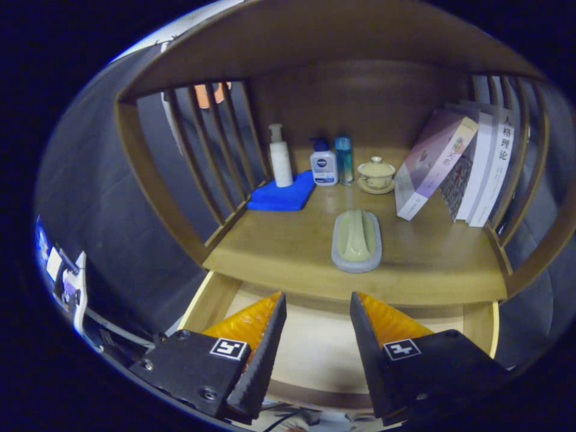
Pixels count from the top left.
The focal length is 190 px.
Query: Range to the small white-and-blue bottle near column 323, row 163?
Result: I'd estimate 426 mm.
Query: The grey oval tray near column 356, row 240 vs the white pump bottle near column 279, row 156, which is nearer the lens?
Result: The grey oval tray, by the look of it.
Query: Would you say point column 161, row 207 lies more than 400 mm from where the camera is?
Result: no
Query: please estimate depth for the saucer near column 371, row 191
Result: Its depth is about 388 mm.
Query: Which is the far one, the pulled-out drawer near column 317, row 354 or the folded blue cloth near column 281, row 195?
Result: The folded blue cloth is the farther one.
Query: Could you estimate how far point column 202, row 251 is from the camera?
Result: About 337 mm.
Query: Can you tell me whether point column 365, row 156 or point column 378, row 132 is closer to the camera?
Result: That's point column 378, row 132.
